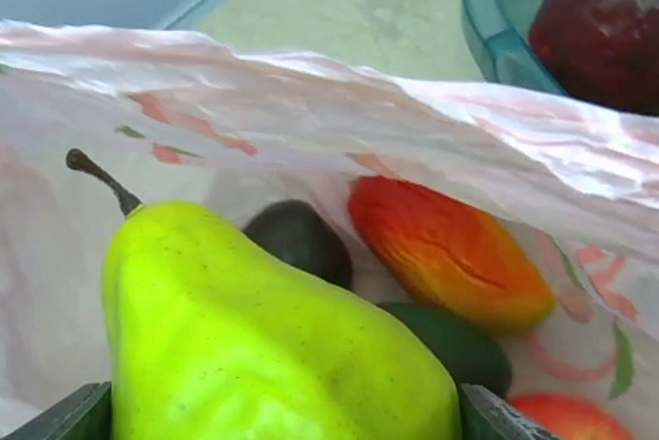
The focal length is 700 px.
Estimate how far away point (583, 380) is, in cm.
32.8
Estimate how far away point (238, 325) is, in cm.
12.3
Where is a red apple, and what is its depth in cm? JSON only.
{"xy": [564, 413], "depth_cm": 26.8}
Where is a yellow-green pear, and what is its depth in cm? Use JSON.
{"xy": [288, 432], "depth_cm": 11.1}
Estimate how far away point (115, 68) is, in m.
0.128
